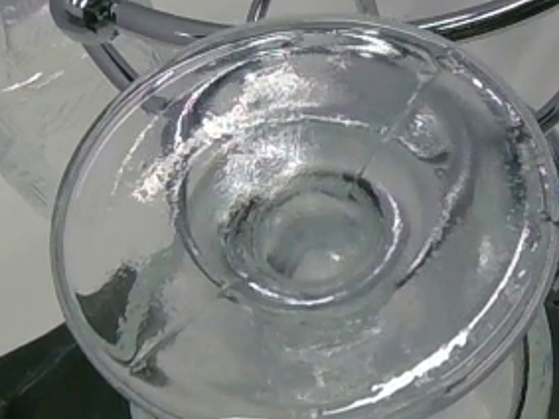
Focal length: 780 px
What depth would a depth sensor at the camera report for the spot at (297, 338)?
approx. 9.8 centimetres

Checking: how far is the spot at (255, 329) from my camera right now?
approx. 10.0 centimetres

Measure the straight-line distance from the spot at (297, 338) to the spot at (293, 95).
approx. 3.5 centimetres

